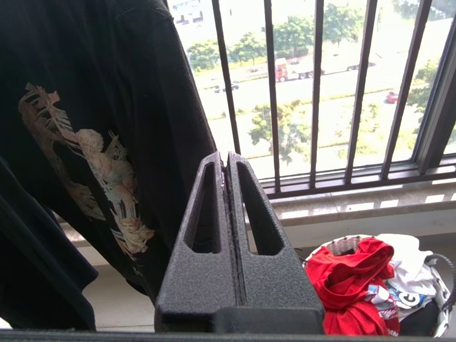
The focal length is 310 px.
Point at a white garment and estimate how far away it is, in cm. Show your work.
Position in the image: (412, 290)
Opposite edges: (401, 234), (417, 310)
Size in pixels = √((417 − 401)² + (310 − 234)²) = 78 px
Physical size ≈ 20.9 cm
Depth = focal length × physical size ÷ size in pixels = 310 × 20.9 ÷ 78 = 83.1 cm
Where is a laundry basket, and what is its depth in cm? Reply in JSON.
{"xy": [342, 245], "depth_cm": 96.3}
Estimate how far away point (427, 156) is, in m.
1.076
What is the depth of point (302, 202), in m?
1.185
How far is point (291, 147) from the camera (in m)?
1.089
